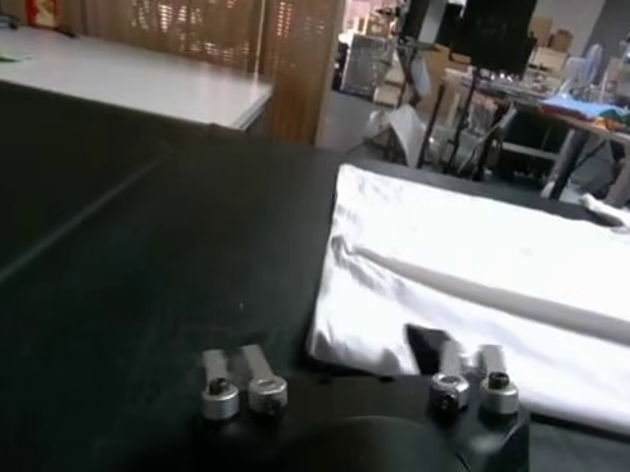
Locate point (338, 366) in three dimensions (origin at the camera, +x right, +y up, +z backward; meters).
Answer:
(0.013, -0.071, -0.231)

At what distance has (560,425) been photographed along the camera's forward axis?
218 millimetres

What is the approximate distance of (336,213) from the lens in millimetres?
400

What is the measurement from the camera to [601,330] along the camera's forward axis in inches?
11.54

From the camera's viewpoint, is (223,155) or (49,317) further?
(223,155)

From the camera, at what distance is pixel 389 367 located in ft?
0.824

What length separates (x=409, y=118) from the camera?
128.99 inches

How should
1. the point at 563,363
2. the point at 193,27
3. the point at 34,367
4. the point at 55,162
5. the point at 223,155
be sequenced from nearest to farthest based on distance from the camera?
the point at 34,367 → the point at 563,363 → the point at 55,162 → the point at 223,155 → the point at 193,27

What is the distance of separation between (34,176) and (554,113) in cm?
200.6

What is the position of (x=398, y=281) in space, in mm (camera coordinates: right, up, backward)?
(61, -33, -305)

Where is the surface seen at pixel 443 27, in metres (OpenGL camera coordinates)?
(0.837, 1.355, -2.705)

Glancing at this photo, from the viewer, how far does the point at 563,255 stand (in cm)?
41.8

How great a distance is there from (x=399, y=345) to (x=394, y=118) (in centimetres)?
306.7

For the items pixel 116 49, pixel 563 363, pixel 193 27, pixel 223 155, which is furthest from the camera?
pixel 193 27

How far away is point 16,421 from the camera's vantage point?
0.173 metres

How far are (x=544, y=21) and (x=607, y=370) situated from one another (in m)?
7.318

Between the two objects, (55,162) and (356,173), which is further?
(356,173)

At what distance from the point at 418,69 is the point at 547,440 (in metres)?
3.815

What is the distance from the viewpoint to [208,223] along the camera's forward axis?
346mm

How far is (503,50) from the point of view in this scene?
1978 millimetres

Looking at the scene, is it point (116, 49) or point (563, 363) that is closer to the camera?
point (563, 363)

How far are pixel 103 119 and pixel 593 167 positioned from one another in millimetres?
3444

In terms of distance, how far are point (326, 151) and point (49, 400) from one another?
449 millimetres
